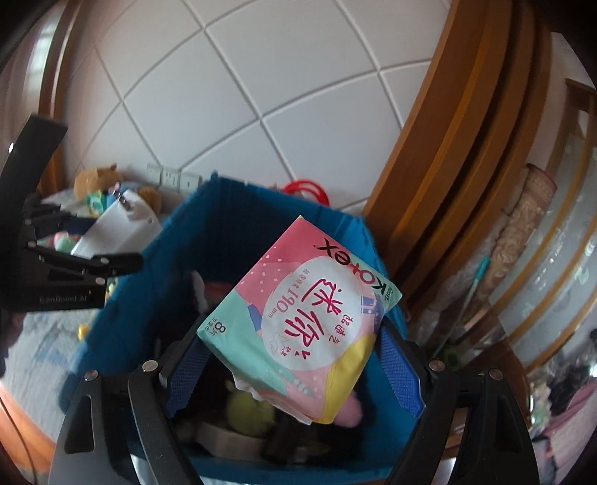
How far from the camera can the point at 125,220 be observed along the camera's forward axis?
0.529 ft

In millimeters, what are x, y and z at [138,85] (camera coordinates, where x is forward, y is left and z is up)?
(535, 583, 636)

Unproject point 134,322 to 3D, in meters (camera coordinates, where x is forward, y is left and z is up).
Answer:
(0.234, 0.204, -0.086)

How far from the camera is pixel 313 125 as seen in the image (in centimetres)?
65.7

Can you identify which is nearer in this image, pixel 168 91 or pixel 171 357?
pixel 171 357

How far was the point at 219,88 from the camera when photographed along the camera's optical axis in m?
0.582

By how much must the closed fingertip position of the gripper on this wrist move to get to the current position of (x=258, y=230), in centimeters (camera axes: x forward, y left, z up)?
(48.6, 9.6, 10.4)

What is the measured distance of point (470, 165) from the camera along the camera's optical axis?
0.546 metres

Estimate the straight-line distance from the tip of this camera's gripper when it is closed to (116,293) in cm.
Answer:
20.8

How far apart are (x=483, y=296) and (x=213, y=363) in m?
1.154

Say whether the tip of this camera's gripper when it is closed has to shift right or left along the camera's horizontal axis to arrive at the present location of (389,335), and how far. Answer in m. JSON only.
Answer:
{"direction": "right", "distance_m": 0.041}

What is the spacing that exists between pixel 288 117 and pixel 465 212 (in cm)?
68.0

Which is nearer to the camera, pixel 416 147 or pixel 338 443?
pixel 338 443

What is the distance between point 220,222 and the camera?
1.975ft

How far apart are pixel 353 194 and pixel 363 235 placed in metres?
0.321

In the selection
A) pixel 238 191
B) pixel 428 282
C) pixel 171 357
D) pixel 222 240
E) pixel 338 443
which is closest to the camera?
pixel 171 357

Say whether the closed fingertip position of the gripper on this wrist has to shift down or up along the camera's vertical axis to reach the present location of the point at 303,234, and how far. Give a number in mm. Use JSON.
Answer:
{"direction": "up", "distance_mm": 47}

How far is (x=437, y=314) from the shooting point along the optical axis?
937 mm

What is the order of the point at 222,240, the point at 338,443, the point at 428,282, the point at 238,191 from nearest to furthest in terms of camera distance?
the point at 338,443 < the point at 238,191 < the point at 222,240 < the point at 428,282

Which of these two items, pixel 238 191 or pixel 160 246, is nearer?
pixel 160 246

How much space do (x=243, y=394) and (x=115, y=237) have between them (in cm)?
22.8

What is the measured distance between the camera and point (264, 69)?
545 millimetres

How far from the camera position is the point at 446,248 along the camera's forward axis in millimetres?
722

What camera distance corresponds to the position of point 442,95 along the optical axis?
0.449 metres

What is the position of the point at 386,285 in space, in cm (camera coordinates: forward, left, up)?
(11.2, -4.8, -1.6)

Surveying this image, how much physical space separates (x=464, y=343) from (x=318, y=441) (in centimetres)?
124.0

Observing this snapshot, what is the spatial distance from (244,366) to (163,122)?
2.936ft
